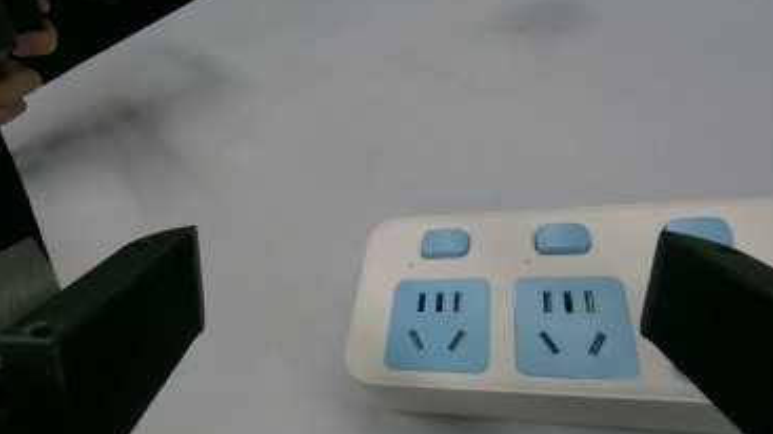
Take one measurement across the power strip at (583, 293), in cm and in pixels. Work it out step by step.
Physical size ~ 7.3 cm
Edge pixels: (583, 209), (583, 424)
Size in the image = 424 - 209 = 215 px
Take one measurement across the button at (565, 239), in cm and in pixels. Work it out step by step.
Physical size ~ 1.7 cm
Edge pixels: (536, 239), (588, 239)
Size in the image = 588 - 536 = 52 px
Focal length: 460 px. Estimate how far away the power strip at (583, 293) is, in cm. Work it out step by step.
Distance = focal length * physical size / size in the image = 460 * 7.3 / 215 = 15.6 cm
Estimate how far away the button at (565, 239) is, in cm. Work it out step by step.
Distance = focal length * physical size / size in the image = 460 * 1.7 / 52 = 15.0 cm
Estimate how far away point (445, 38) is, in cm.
32.7
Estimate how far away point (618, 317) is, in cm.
13.9
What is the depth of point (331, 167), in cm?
27.0
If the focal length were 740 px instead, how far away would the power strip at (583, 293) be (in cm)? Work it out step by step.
Distance = focal length * physical size / size in the image = 740 * 7.3 / 215 = 25.1 cm
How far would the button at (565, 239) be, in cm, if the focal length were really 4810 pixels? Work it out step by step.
Distance = focal length * physical size / size in the image = 4810 * 1.7 / 52 = 157.2 cm
